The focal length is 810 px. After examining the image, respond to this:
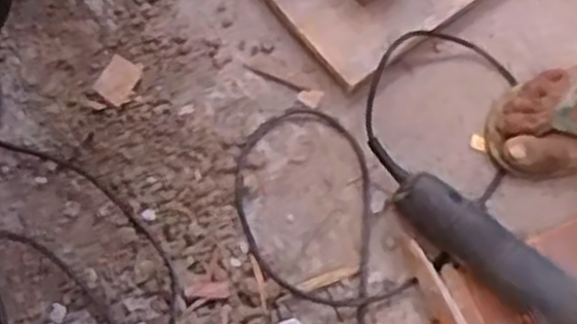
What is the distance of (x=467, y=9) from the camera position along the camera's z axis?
91.6 cm

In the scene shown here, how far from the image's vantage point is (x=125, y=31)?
0.85m

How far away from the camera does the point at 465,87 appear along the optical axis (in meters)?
0.90

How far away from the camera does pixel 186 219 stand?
2.661ft

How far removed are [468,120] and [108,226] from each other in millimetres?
392

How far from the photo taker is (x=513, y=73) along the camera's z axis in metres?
0.90

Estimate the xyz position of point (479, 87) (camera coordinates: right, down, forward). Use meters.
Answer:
(0.203, -0.080, 0.893)

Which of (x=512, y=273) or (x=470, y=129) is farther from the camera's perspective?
(x=470, y=129)

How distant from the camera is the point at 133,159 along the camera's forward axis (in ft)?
2.67

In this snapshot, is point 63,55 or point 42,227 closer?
point 42,227

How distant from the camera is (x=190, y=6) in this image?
2.898 ft

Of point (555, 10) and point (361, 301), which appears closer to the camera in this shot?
point (361, 301)

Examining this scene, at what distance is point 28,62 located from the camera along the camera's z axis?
75.1cm

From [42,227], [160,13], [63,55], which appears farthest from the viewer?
[160,13]

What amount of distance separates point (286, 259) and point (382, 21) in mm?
271

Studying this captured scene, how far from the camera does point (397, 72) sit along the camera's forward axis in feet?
2.92

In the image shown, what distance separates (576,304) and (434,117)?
23.0 centimetres

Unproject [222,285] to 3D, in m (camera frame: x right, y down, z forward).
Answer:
(-0.065, 0.119, 0.794)

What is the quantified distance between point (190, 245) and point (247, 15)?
26.3cm

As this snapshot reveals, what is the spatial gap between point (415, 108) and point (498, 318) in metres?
0.22

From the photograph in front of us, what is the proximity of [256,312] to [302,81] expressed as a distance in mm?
247

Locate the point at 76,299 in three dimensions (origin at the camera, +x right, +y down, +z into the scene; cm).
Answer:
(-19.0, 12.3, 72.0)

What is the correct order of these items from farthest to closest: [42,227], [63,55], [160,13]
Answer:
[160,13] → [63,55] → [42,227]
